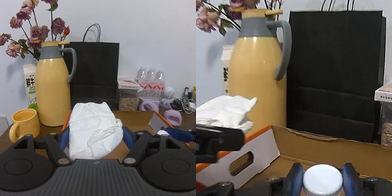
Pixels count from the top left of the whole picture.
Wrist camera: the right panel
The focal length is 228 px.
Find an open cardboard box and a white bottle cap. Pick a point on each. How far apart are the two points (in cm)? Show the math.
Open cardboard box: pixel (361, 157), depth ≈ 39.8 cm
White bottle cap: pixel (322, 182), depth ≈ 11.3 cm
Gap in the image plane ≈ 8.2 cm
Depth gap = 39.8 − 11.3 = 28.5 cm
Distance = √(gap in the image plane² + depth gap²) = √(8.2² + 28.5²) = 29.7 cm
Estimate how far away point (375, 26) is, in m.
0.460
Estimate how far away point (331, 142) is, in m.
0.410
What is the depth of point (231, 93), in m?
0.472
